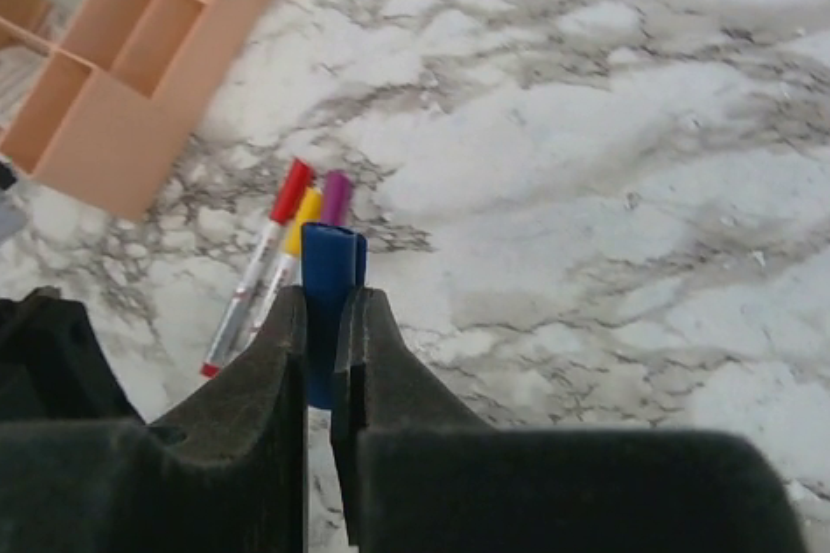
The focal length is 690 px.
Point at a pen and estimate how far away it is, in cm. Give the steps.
Location: (298, 177)
Opposite edges: (206, 375), (305, 163)
Span in pixels = √((305 − 206)² + (375 − 163)²) = 234 px
Actual span ≈ 14.0 cm
Depth = focal length × actual span ÷ span in pixels = 690 × 14.0 ÷ 234 = 41.3 cm
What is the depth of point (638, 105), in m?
0.333
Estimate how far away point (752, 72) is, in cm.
31.0
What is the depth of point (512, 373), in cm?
32.0
